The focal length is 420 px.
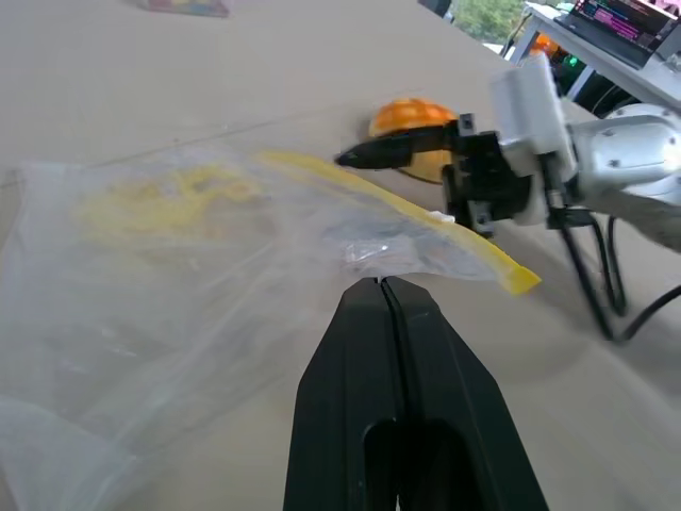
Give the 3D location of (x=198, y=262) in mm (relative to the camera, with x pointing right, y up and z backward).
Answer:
(-69, -3, -202)

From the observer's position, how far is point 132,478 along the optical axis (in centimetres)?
13.0

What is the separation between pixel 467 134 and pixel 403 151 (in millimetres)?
40

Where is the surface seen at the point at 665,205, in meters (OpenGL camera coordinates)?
(0.184, 0.029, -0.230)

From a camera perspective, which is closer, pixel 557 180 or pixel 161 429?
pixel 161 429

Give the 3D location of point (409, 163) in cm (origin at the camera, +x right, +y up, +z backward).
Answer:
(4.5, 6.1, -27.3)

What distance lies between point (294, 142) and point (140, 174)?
109mm

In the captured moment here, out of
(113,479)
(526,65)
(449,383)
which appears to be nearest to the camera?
(449,383)

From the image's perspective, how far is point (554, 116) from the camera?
202 mm

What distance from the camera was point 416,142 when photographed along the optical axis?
0.263 meters

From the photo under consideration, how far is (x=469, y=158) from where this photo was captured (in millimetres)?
252

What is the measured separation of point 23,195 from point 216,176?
95 mm

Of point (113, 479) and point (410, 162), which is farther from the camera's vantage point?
point (410, 162)

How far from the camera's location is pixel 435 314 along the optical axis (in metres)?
0.075

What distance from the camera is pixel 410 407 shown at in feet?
0.200

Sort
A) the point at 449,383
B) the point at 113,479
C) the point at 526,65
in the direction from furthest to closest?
the point at 526,65
the point at 113,479
the point at 449,383

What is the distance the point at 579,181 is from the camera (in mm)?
233

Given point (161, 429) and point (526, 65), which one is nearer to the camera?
point (161, 429)

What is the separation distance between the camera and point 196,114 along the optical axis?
0.286m

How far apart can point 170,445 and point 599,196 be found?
0.819ft

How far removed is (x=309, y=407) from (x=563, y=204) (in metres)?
0.217

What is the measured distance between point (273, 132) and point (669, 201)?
0.816 feet

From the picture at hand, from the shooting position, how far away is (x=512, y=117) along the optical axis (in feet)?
0.695
